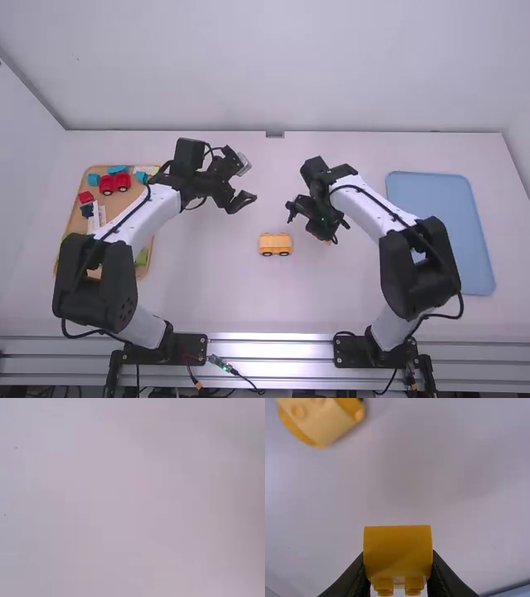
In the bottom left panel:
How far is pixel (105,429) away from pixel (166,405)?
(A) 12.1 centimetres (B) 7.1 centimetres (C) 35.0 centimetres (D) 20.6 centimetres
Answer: (B) 7.1 centimetres
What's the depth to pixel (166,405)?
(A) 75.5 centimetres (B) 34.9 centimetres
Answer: (B) 34.9 centimetres
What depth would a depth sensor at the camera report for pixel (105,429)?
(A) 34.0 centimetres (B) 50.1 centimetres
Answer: (A) 34.0 centimetres
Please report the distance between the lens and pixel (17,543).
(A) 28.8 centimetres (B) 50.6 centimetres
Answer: (A) 28.8 centimetres
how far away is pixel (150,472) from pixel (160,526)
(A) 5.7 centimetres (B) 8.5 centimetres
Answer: (A) 5.7 centimetres
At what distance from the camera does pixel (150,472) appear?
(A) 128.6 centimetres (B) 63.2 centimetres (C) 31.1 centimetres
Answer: (C) 31.1 centimetres
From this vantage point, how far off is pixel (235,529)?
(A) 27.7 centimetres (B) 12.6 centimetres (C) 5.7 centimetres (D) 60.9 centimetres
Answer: (A) 27.7 centimetres
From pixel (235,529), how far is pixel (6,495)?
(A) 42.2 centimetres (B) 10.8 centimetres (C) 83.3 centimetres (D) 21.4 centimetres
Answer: (D) 21.4 centimetres
